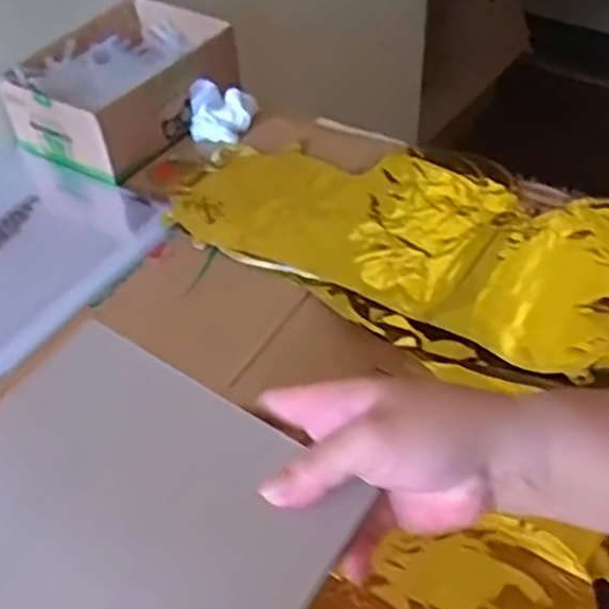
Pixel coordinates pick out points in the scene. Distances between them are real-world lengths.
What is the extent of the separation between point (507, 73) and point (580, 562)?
1678 millimetres

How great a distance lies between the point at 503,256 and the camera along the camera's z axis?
2.019 feet

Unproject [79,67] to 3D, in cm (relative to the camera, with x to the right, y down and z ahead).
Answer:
(-20.7, -21.7, 75.0)

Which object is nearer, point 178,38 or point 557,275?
point 557,275

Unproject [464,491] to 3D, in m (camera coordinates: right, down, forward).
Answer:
(0.069, 0.081, 0.342)

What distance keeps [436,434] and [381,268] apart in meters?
0.285

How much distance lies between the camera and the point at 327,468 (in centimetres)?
34.0

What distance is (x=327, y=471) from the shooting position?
0.340 meters

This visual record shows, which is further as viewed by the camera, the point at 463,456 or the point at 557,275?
the point at 557,275

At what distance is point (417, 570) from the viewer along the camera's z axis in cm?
44.9

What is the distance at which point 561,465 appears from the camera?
13.58 inches

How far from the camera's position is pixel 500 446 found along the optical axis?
1.126 feet

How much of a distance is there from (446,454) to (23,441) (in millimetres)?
225

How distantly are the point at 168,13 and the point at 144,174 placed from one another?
19.1cm

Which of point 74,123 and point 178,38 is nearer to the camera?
point 74,123

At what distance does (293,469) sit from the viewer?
1.141 feet

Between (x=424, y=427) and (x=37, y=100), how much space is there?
0.506 m

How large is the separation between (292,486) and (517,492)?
99 millimetres

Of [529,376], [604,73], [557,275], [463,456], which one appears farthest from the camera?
[604,73]

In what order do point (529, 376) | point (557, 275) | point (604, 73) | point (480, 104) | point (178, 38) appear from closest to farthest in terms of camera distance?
point (529, 376) → point (557, 275) → point (178, 38) → point (480, 104) → point (604, 73)

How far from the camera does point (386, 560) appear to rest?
449mm

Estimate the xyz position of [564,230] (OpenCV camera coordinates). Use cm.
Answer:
(20.2, -5.7, 63.0)

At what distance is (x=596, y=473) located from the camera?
34.4cm
